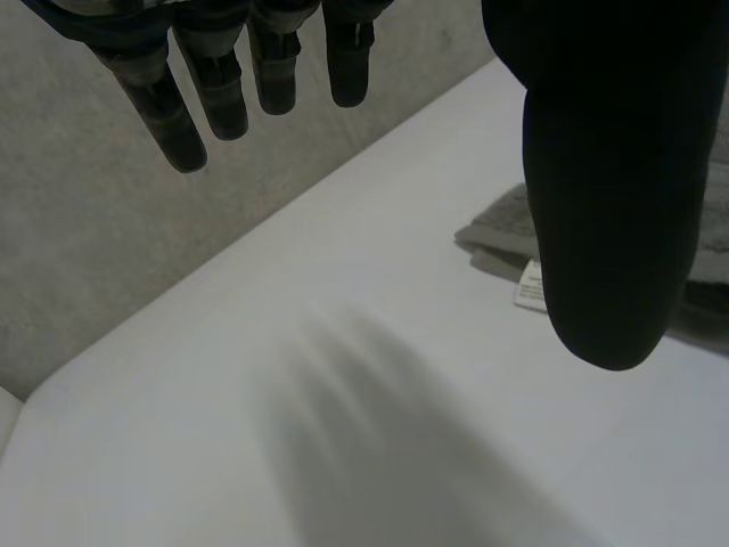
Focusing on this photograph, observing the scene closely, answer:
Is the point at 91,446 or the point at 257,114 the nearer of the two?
the point at 91,446

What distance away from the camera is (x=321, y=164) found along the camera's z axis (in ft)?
2.160

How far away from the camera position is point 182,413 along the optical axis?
41.4 centimetres

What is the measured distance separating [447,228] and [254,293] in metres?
0.228

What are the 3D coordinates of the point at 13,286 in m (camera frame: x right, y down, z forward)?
(-0.422, 0.011, 0.530)

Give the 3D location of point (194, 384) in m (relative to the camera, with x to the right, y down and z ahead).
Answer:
(-0.168, 0.105, 0.437)

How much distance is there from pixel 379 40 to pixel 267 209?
0.295 m

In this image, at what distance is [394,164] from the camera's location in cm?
60.3

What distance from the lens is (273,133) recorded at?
61.6cm

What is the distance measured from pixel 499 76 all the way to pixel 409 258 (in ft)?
1.350

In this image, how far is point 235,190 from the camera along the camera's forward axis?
613 millimetres

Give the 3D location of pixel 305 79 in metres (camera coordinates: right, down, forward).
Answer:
(-0.083, -0.274, 0.615)

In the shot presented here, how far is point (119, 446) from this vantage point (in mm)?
412

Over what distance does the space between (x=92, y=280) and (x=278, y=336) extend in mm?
297

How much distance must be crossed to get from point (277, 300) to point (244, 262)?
11.9 centimetres

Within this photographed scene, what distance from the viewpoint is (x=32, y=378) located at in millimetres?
561

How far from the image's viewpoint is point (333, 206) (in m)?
0.586

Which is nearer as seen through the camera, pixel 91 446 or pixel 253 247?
pixel 91 446

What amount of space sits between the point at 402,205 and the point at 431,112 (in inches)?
9.50

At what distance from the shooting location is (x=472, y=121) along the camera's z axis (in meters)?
0.609

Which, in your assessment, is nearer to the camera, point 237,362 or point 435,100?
point 237,362
